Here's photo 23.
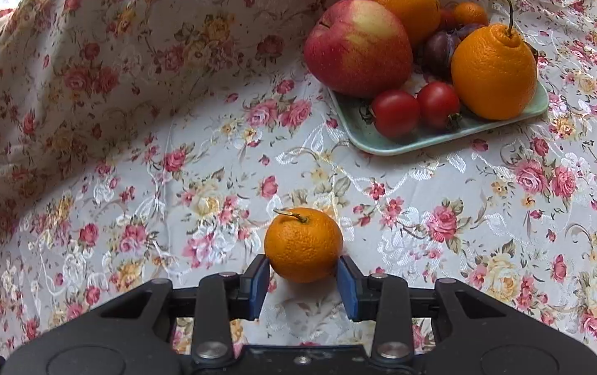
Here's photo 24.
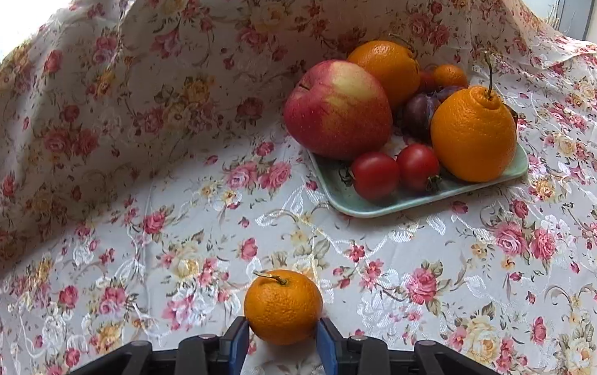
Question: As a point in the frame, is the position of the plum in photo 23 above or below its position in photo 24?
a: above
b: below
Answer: a

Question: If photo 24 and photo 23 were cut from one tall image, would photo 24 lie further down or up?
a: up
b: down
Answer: a

